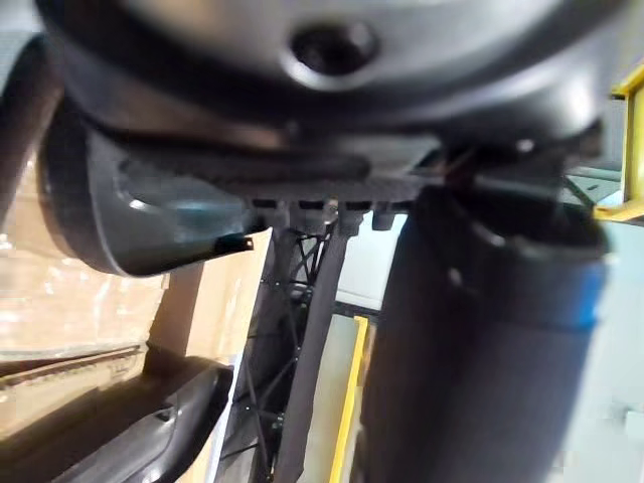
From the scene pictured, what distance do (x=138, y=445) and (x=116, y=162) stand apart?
221 mm

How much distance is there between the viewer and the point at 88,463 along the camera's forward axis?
204 mm

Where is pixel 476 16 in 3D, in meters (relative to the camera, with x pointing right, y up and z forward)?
(0.018, 0.031, 0.038)

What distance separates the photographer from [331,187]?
6.7 centimetres

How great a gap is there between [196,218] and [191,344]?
0.149m

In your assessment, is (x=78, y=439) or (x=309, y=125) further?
(x=78, y=439)

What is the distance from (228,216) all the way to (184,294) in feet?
0.323

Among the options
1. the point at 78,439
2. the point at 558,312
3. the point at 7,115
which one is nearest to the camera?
the point at 558,312

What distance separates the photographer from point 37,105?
0.165 meters

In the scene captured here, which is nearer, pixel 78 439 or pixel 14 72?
pixel 14 72

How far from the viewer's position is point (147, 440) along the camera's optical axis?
25.6 cm

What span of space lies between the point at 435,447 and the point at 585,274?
3.8cm

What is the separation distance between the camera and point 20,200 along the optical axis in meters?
0.170

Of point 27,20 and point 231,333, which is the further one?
point 231,333

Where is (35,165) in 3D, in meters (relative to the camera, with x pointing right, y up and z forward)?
(-0.172, 0.054, 0.170)

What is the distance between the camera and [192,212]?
281 millimetres

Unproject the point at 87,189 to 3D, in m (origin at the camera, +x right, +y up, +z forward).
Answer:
(-0.146, 0.041, 0.176)

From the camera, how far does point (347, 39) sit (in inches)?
1.60

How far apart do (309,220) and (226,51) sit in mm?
74

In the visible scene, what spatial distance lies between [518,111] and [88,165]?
21.8 centimetres

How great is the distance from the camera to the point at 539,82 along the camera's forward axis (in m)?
0.042

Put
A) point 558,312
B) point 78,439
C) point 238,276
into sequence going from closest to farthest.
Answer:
point 558,312 → point 78,439 → point 238,276

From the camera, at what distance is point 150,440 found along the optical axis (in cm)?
25.9
